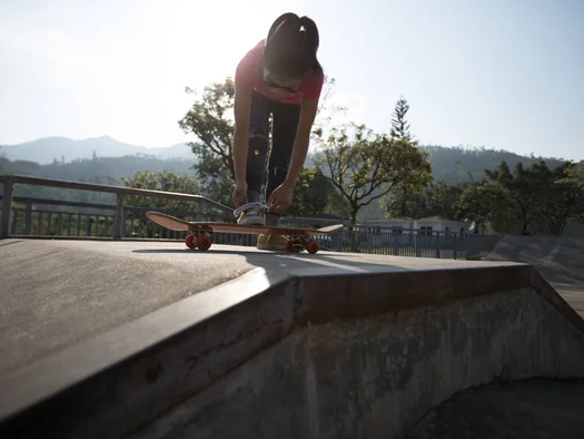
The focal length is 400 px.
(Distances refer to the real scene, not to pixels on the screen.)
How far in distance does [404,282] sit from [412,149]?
28.1m

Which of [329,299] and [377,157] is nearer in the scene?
[329,299]

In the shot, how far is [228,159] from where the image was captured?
2852 cm

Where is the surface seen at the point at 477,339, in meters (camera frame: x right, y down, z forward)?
(1.02, 0.66, 2.20)

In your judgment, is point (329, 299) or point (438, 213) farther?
point (438, 213)

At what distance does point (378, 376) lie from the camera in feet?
5.12

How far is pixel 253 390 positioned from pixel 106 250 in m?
1.58

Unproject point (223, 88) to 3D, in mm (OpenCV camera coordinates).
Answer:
(-4943, -9357, 28369)

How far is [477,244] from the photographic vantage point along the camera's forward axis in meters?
16.9

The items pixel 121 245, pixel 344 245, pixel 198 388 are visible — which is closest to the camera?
pixel 198 388

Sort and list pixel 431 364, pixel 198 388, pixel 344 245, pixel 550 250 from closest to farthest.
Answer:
pixel 198 388, pixel 431 364, pixel 344 245, pixel 550 250

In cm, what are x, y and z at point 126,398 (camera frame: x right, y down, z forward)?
(-36, 39, 85)

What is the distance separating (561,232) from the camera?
2427 inches

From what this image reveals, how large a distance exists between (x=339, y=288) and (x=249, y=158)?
2.38m

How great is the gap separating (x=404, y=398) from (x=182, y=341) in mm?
1125

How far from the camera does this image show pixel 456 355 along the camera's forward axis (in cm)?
204

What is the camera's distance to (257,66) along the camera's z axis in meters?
3.25

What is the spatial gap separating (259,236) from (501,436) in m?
2.43

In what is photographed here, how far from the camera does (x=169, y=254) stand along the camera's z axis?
2.13 metres

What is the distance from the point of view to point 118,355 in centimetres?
86

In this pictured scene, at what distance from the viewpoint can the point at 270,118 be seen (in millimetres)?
4223

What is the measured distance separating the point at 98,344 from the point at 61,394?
17 cm

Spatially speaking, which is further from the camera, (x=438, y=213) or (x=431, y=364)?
(x=438, y=213)
